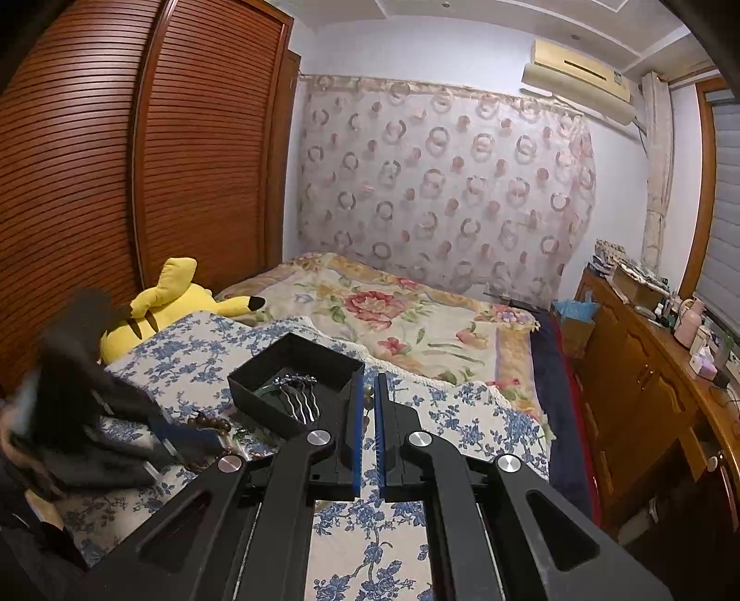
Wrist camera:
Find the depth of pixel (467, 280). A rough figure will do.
Pixel (467, 280) is at a depth of 2.09 meters.
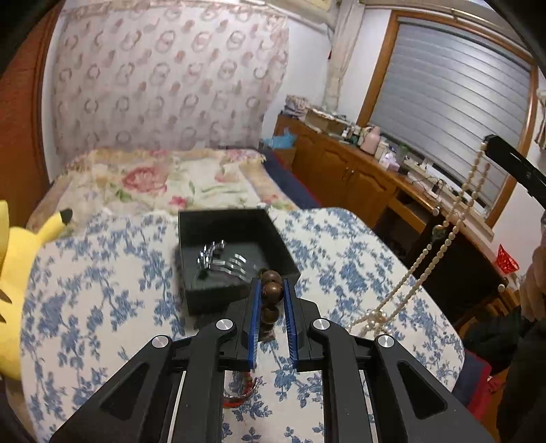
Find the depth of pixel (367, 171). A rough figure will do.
Pixel (367, 171) is at a depth of 1.33 meters.
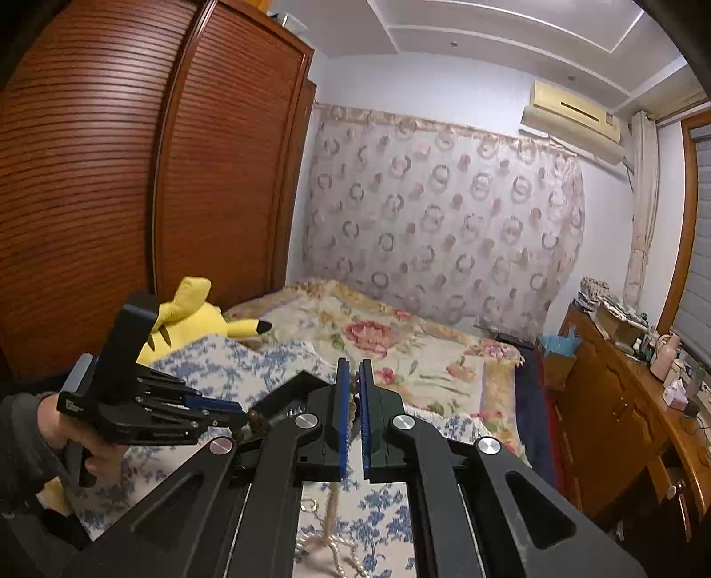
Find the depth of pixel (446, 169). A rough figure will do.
Pixel (446, 169) is at a depth of 1.82 meters.
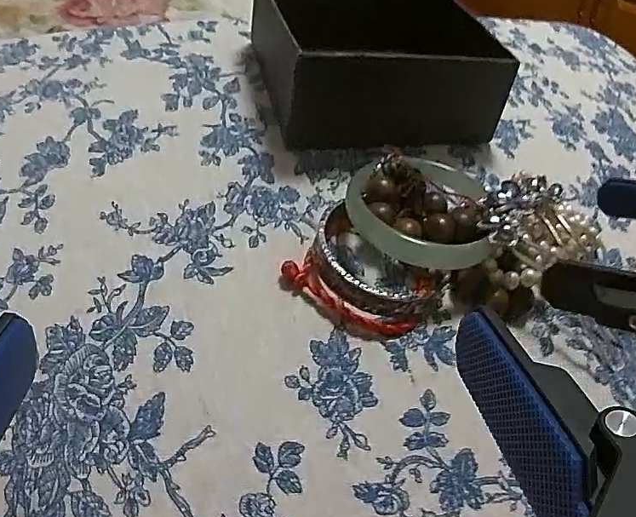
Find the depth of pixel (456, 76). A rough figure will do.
Pixel (456, 76) is at a depth of 0.25 meters.
